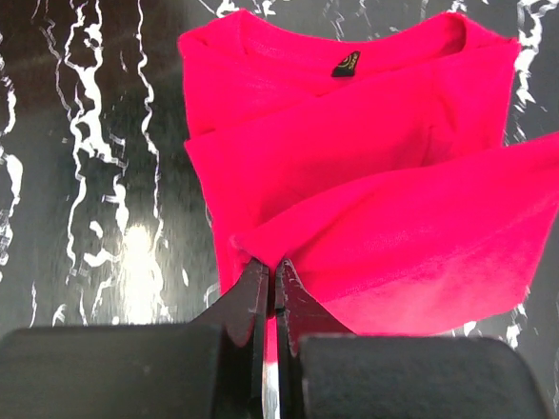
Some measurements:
What's the distance between the point at x=431, y=162 and the point at x=29, y=174? (Unit: cm) -> roughly 27.5 centimeters
Can you tell how far the point at x=168, y=32 is from the camera? (Unit: cm) -> roughly 25.4 centimeters
camera to the point at x=359, y=264 longer than camera to the point at x=29, y=174? -> no
how far away is the point at x=307, y=59 from the camera in this shot
(Unit: cm) -> roughly 25.8 centimeters
is the camera less than 46 centimeters away from the point at x=47, y=109 -> yes
